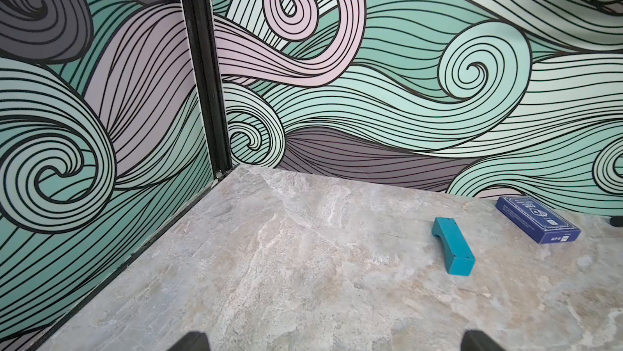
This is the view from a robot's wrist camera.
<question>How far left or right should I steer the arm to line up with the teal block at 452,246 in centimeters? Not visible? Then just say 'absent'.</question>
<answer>right by 13.9</answer>
